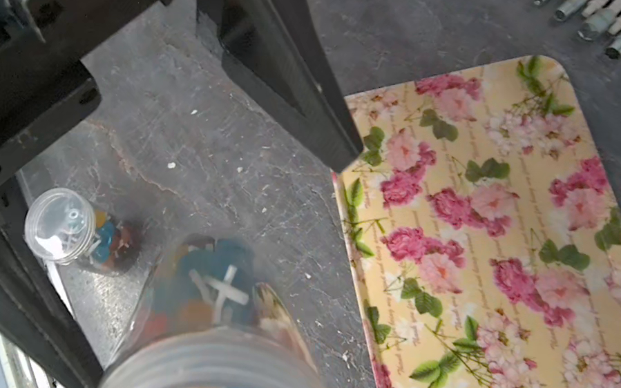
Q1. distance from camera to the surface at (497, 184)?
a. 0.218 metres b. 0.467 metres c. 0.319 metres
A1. b

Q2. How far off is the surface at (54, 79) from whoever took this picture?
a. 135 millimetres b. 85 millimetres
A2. a

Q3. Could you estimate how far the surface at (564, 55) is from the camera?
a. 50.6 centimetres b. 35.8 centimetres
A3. a

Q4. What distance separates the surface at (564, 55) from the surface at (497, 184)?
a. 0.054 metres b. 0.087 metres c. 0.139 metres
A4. c

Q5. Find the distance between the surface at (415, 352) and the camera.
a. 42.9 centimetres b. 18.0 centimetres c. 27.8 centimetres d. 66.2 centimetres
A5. a

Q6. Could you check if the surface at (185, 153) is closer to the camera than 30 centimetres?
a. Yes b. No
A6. b

